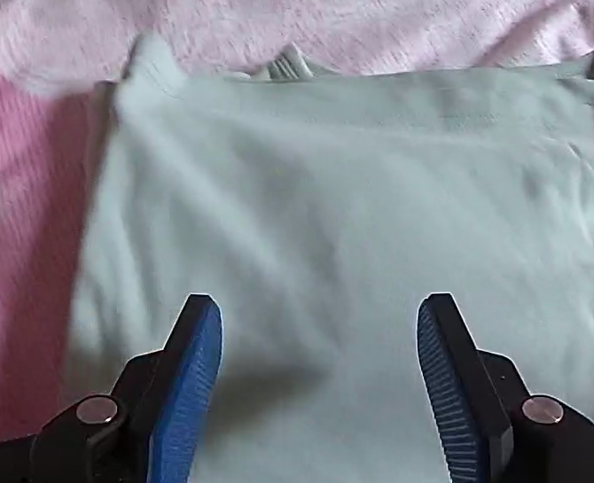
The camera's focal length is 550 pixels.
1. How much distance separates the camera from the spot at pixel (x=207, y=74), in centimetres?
21.8 centimetres
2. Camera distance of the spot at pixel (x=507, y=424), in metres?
0.077 metres
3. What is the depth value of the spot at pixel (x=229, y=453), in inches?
5.8 inches
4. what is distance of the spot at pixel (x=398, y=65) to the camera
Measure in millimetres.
245 millimetres
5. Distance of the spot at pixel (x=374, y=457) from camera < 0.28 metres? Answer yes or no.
yes
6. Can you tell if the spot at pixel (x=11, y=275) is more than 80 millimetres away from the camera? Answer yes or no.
yes
